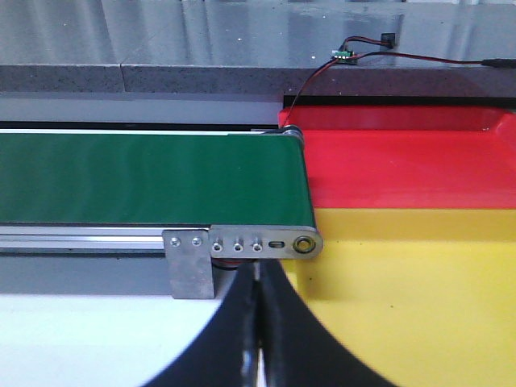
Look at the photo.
| required lateral move for the red tray @ (375,156) | right |
| the red tray @ (375,156) depth (centimetres) | 51.3 |
| the yellow tray @ (411,286) sideways distance from gripper (centimetres) | right by 12.2 |
| forward reach from the jaw tips to the yellow tray @ (411,286) (centimetres) | 17.8 |
